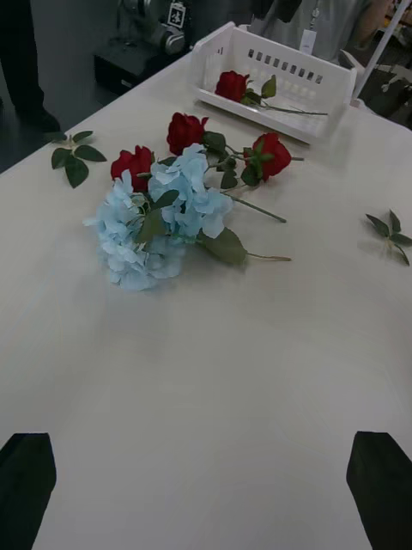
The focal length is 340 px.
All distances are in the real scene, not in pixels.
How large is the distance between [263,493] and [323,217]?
482 mm

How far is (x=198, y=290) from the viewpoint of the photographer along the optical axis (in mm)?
483

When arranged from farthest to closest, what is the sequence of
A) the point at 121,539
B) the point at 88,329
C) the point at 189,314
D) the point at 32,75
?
1. the point at 32,75
2. the point at 189,314
3. the point at 88,329
4. the point at 121,539

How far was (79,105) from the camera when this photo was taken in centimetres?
211.5

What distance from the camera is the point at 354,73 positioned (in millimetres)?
840

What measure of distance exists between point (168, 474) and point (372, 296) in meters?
0.409

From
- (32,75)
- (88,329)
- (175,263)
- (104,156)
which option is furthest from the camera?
(32,75)

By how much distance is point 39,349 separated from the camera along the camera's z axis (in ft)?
1.272

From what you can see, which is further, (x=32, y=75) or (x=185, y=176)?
(x=32, y=75)

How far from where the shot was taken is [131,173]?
1.708 ft

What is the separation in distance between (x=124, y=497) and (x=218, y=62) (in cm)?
96.5

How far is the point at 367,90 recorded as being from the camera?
3.124 meters

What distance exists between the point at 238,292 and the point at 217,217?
0.370 feet

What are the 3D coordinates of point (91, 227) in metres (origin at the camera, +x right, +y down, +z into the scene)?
(-0.173, -0.074, 0.516)

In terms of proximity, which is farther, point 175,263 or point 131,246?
point 175,263

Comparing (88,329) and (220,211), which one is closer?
(88,329)

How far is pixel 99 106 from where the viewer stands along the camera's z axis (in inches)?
85.17

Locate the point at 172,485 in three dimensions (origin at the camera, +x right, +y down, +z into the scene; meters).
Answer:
(-0.031, 0.210, 0.332)

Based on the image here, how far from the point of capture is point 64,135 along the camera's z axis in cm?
62.8

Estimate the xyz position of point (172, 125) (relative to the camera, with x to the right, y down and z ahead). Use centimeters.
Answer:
(-6.1, -28.5, 63.9)

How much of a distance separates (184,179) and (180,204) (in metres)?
0.036

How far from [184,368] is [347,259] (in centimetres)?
35.5

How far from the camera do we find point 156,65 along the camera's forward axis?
7.423 feet
